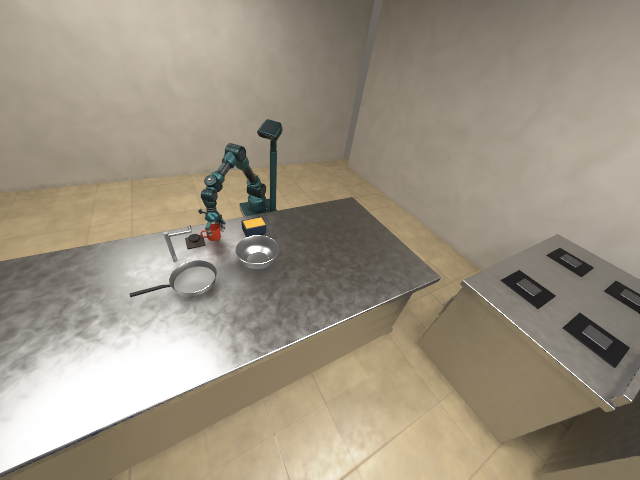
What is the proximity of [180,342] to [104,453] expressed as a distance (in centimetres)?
64.6

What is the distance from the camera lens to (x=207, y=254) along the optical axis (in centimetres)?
156.0

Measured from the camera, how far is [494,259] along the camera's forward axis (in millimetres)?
3011

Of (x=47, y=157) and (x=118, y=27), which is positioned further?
(x=47, y=157)

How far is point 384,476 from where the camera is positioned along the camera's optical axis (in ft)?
5.08

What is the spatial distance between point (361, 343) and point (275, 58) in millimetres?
3995

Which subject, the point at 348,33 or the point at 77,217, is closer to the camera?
the point at 77,217

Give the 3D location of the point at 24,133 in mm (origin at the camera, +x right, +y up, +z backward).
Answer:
(-3462, 1248, -2871)

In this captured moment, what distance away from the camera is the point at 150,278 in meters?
1.37

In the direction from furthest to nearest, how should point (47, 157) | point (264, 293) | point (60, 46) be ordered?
point (47, 157) > point (60, 46) > point (264, 293)

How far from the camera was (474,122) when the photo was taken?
2.86 metres

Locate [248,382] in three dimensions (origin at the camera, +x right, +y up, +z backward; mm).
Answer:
(-420, -837, -1439)

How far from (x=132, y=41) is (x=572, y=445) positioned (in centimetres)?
546.8

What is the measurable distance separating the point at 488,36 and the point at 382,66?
1.59m

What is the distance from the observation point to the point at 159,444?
4.529ft

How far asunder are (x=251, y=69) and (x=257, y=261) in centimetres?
333.3

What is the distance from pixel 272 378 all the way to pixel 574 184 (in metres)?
3.07

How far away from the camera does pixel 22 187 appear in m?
3.15

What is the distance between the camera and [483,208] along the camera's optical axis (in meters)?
2.99

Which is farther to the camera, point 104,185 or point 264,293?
point 104,185

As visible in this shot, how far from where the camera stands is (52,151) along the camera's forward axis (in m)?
3.08

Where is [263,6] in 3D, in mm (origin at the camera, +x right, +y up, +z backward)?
(-735, 3038, -3188)

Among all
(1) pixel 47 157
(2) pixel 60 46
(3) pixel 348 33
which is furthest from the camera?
(3) pixel 348 33
